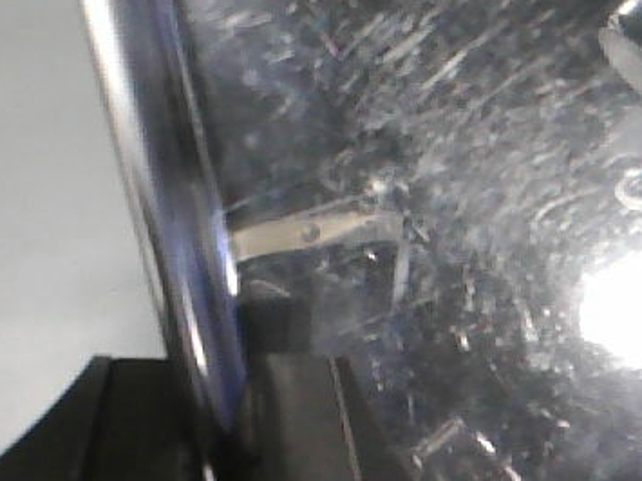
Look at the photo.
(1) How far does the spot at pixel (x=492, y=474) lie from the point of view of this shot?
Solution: 16.9 cm
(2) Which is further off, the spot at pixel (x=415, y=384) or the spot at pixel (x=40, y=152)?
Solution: The spot at pixel (x=40, y=152)
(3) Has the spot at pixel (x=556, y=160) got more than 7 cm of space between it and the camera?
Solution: Yep
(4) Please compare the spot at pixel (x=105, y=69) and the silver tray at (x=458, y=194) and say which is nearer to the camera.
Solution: The spot at pixel (x=105, y=69)
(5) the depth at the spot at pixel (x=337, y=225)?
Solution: 15.3 cm
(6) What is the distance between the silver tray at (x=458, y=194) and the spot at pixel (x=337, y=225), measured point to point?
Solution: 2.2 cm
